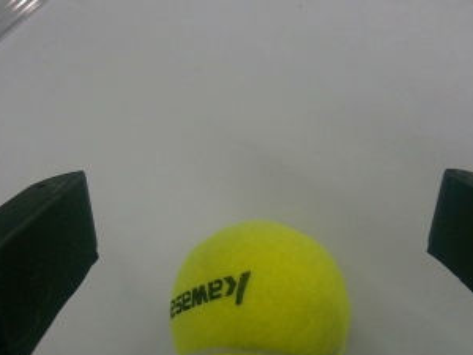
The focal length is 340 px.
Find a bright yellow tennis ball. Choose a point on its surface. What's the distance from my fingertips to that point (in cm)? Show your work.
Where the fingertips would meet: at (264, 209), depth ≈ 11.2 cm
Bright yellow tennis ball: at (259, 303), depth ≈ 10.2 cm
Ahead = object depth - fingertip depth = 10.2 - 11.2 = -1.0 cm
Right of the fingertips ≈ -0.2 cm
Down from the fingertips ≈ 2.7 cm
Straight-line distance = √(ahead² + right² + down²) = √((-1.0)² + (-0.2)² + 2.7²) = 2.9 cm
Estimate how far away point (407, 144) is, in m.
0.181
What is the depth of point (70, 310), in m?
0.179
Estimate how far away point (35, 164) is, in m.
0.223
